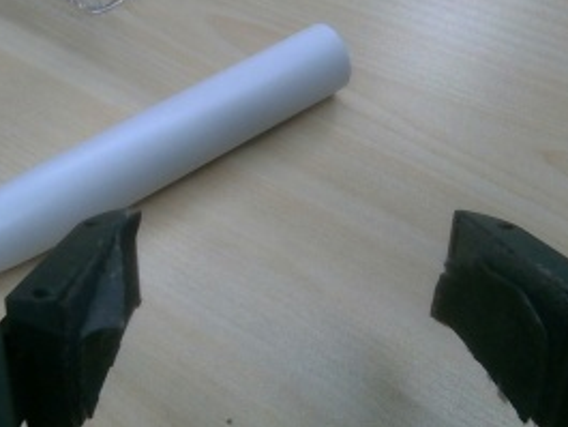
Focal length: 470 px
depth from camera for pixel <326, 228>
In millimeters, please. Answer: I'd say 158 mm.
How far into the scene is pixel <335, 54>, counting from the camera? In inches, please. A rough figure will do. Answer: 7 in.
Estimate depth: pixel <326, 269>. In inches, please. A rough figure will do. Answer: Roughly 6 in.
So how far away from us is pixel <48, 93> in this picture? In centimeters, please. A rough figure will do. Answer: The depth is 18 cm.
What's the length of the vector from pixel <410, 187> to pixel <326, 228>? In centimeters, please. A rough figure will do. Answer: It comes to 4 cm.
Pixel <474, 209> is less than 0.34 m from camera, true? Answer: yes
